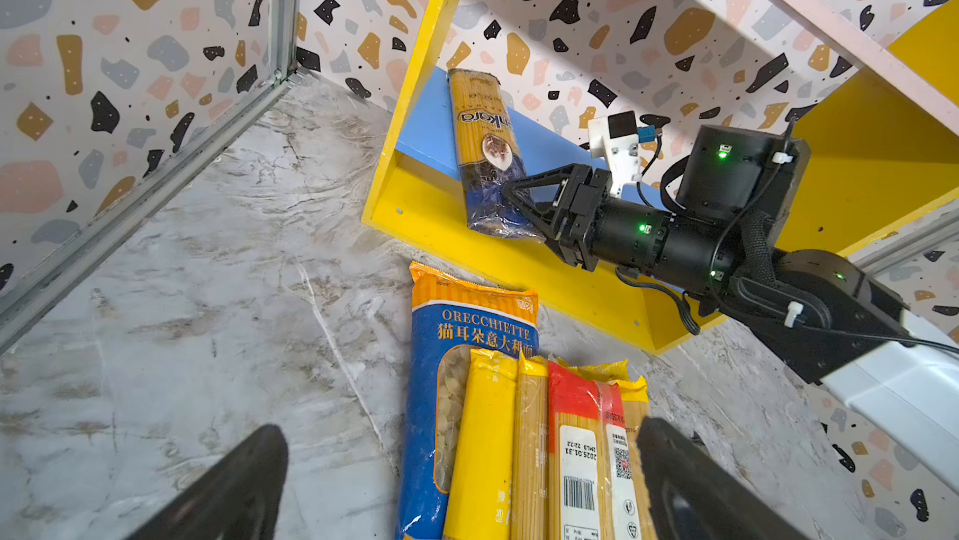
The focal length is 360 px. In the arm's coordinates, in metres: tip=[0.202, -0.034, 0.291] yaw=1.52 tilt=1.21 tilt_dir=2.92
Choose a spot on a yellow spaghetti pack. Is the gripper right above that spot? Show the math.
Yellow spaghetti pack: at (490, 162)
Where the gripper would land: (317, 531)
Error right in the image ≈ 0.080 m
Error up in the image ≈ 0.279 m
Image right, in the arm's axes = (cos(yaw), sin(yaw)) = (cos(1.52), sin(1.52)) = (0.051, 0.999)
Image up, in the arm's axes = (-sin(yaw), cos(yaw)) = (-0.999, 0.051)
Move = error right · image right + error up · image up = 0.080 · (0.051, 0.999) + 0.279 · (-0.999, 0.051) = (-0.275, 0.094) m
Target = tip + move = (0.202, -0.034) + (-0.275, 0.094) = (-0.073, 0.060) m
Length of the move = √((-0.275)² + 0.094²) = 0.291 m
Lined up (within 0.02 m)? 0.291 ≥ 0.02, so no
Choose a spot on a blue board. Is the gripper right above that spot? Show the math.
Blue board: at (426, 142)
Where the gripper would land: (317, 531)
Error right in the image ≈ 0.020 m
Error up in the image ≈ 0.326 m
Image right, in the arm's axes = (cos(yaw), sin(yaw)) = (cos(1.52), sin(1.52)) = (0.051, 0.999)
Image up, in the arm's axes = (-sin(yaw), cos(yaw)) = (-0.999, 0.051)
Move = error right · image right + error up · image up = 0.020 · (0.051, 0.999) + 0.326 · (-0.999, 0.051) = (-0.325, 0.037) m
Target = tip + move = (0.202, -0.034) + (-0.325, 0.037) = (-0.123, 0.003) m
Length of the move = √((-0.325)² + 0.037²) = 0.327 m
Lined up (within 0.02 m)? 0.327 ≥ 0.02, so no
